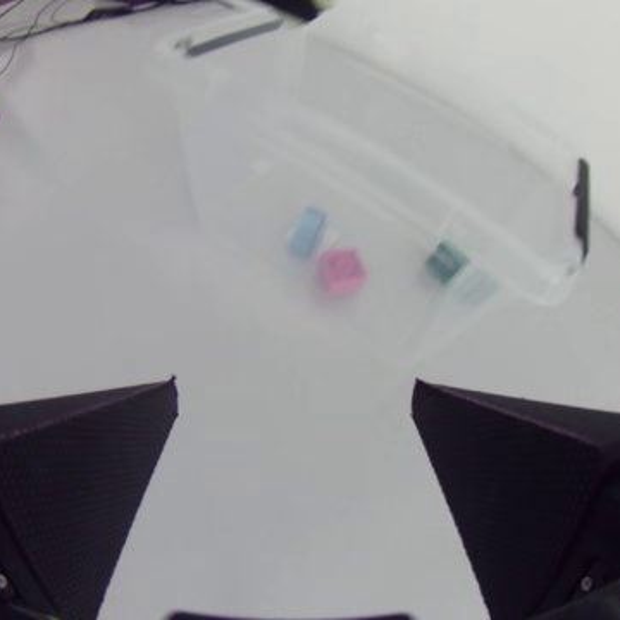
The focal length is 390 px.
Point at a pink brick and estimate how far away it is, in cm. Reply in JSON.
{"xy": [340, 260], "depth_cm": 34.7}
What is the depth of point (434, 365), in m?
0.316
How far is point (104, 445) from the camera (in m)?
0.065
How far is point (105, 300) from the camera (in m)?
0.298
